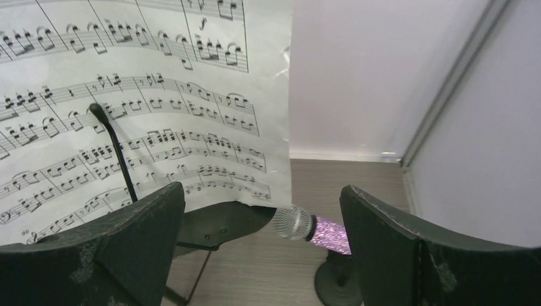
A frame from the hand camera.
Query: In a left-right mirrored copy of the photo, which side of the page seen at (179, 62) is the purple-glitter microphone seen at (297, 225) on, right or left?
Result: Left
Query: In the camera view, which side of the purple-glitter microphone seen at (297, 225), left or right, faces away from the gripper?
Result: Right
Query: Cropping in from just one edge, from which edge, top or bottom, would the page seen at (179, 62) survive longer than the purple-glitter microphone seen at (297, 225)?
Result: Bottom
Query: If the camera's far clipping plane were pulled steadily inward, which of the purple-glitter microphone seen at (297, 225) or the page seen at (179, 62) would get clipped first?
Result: The purple-glitter microphone
